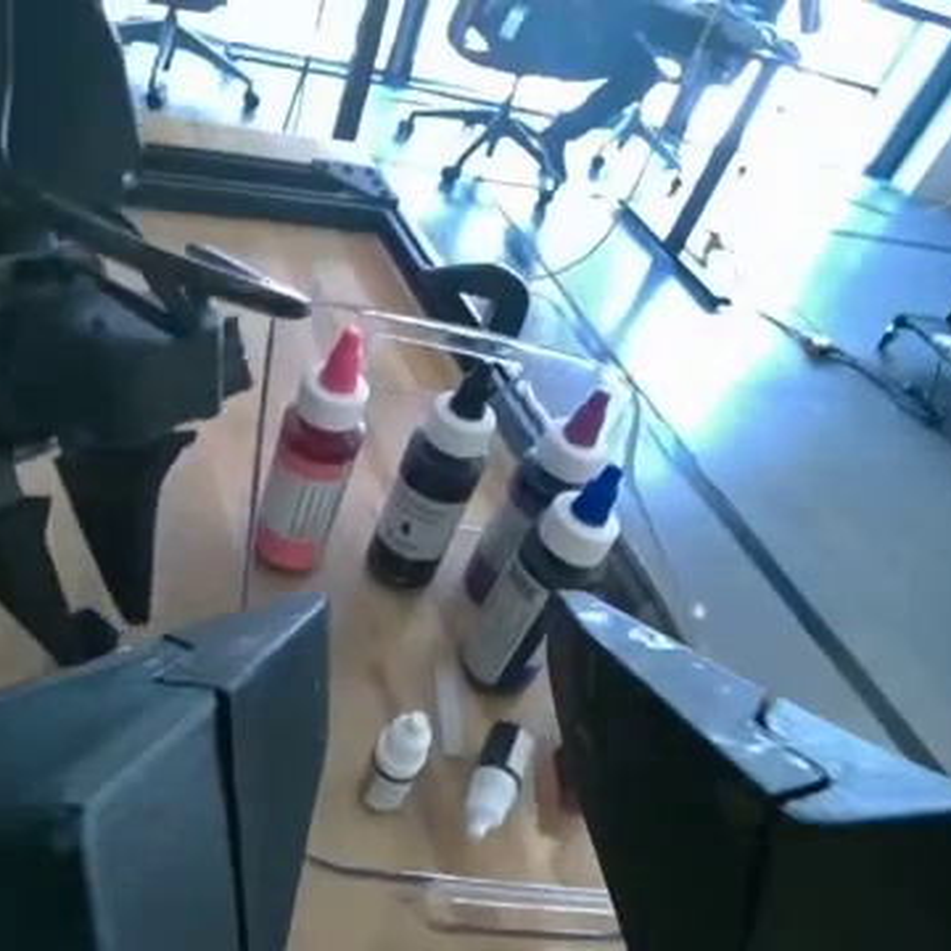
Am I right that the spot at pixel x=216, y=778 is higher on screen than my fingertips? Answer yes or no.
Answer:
no
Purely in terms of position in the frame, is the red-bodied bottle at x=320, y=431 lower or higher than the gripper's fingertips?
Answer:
higher
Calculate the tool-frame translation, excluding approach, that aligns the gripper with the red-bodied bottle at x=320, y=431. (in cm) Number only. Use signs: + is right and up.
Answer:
-3.2, -5.1
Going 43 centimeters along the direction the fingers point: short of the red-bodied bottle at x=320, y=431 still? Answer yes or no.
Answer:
no
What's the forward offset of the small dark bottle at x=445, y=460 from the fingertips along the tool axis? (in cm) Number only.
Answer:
24.7
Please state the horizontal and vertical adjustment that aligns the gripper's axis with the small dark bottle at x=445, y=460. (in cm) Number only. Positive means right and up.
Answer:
2.0, -6.5
